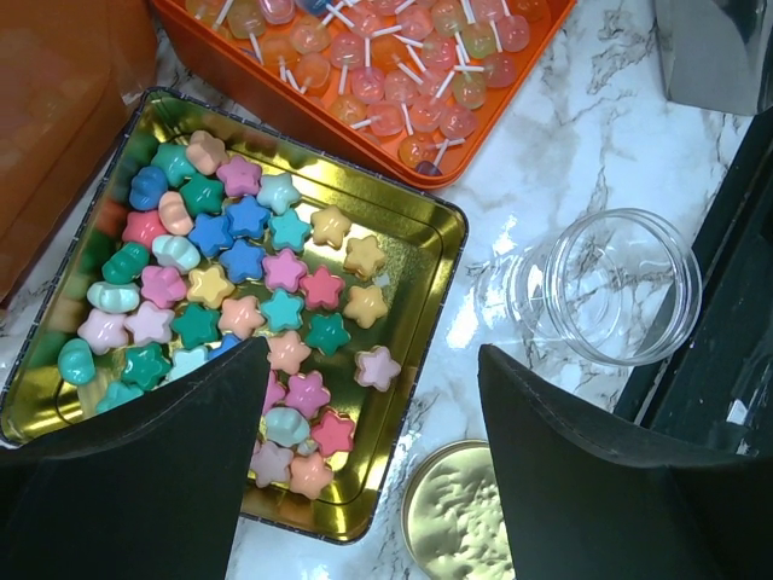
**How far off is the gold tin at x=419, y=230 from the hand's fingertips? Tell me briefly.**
The gold tin at x=419, y=230 is 14.6 centimeters away.

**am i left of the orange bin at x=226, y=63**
Nope.

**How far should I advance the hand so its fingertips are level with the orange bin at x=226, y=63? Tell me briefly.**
16.0 centimeters more.

